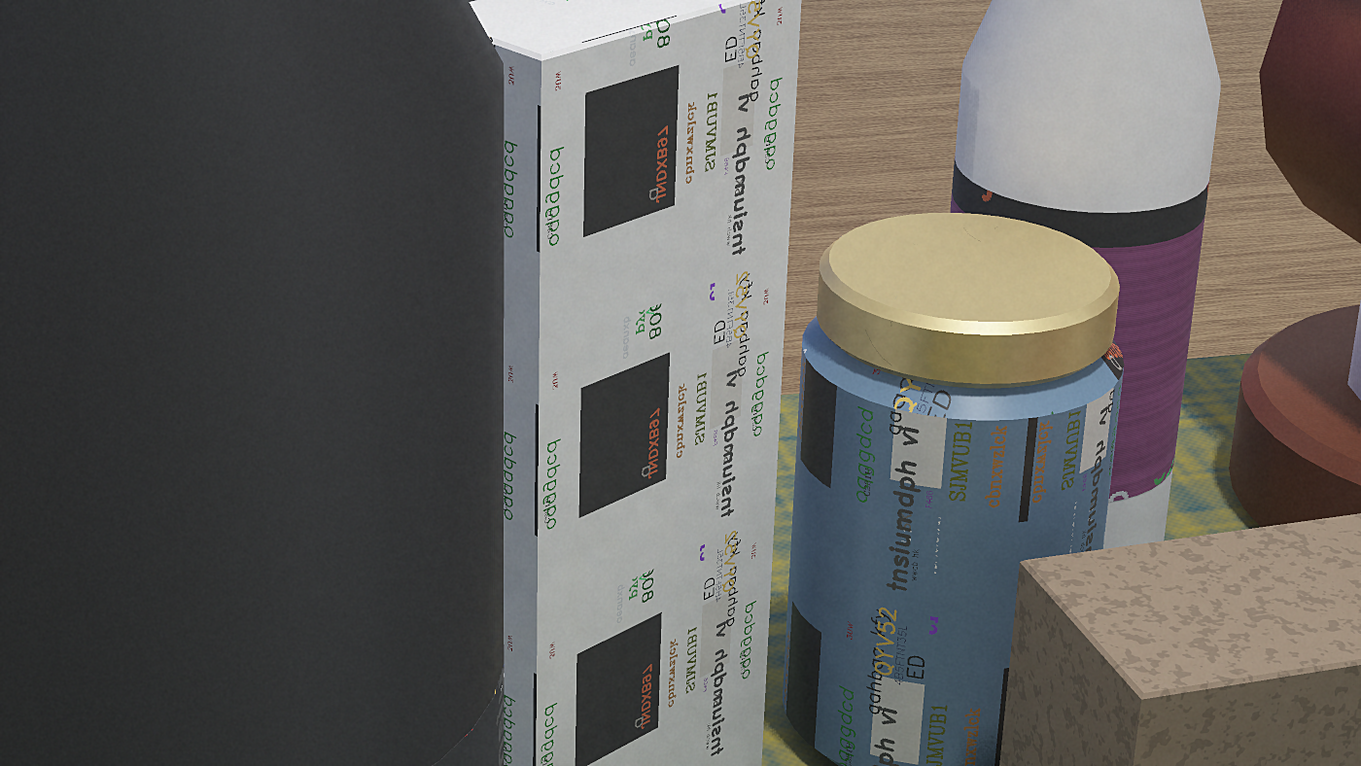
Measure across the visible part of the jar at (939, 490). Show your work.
Actual span ≈ 6.8 cm
Endpoints: (794, 483), (1107, 500)
Span in the image = √((1107 − 794)² + (500 − 483)²) = 313 px
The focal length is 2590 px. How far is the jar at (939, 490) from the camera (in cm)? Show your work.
Distance = focal length × actual span / span in the image = 2590 × 6.8 / 313 = 56.3 cm
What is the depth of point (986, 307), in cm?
53.4
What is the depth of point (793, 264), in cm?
297.4
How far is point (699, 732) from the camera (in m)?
0.548
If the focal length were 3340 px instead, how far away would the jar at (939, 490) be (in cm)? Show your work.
Distance = focal length × actual span / span in the image = 3340 × 6.8 / 313 = 72.6 cm
